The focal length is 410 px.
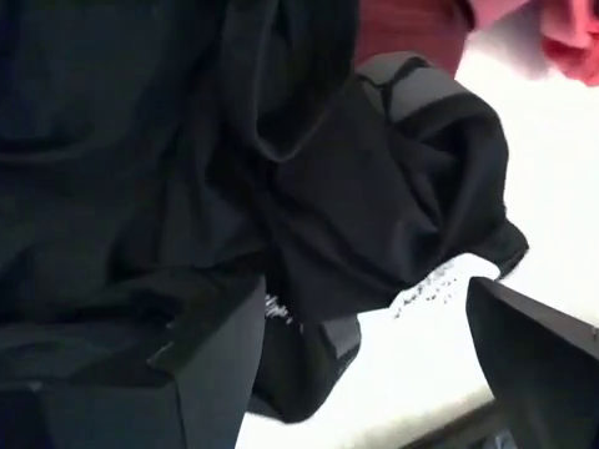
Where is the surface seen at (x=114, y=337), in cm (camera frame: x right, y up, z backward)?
(-7.5, -4.6, -17.1)

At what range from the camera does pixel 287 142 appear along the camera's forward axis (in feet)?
0.483

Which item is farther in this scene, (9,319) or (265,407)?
(265,407)

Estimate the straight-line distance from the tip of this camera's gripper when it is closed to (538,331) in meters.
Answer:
0.044

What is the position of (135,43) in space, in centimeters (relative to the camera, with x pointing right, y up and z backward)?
(-5.8, 6.4, -14.7)

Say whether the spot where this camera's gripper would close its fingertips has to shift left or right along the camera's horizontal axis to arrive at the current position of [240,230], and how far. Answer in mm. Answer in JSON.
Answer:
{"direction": "left", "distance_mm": 45}

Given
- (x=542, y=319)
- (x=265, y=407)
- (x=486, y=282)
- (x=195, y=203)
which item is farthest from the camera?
(x=265, y=407)

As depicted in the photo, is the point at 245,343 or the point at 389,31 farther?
the point at 389,31

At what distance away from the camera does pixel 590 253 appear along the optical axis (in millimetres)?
238

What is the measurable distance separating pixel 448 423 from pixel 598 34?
0.237m

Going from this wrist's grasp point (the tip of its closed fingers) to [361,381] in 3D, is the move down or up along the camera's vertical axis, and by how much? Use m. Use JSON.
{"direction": "down", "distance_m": 0.078}

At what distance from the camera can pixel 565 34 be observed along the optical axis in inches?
6.32

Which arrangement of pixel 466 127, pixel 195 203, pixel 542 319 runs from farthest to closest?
1. pixel 195 203
2. pixel 466 127
3. pixel 542 319

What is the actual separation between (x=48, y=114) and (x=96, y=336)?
0.088 meters

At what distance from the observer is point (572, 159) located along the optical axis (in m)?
0.222

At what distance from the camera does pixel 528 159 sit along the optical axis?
0.220m

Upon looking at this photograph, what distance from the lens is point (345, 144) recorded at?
153 mm

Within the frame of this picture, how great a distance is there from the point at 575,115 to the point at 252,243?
19.3 cm

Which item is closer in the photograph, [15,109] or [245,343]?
[245,343]

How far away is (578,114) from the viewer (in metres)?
0.215

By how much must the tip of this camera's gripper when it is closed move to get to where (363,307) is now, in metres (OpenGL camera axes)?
(0.007, -0.017, -0.060)

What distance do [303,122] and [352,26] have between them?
0.120ft

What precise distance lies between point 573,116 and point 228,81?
0.194 metres

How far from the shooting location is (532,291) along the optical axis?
9.51 inches

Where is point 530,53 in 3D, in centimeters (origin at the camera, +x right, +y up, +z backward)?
(12.3, 9.2, -20.4)

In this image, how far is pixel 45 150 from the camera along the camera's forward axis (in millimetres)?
162
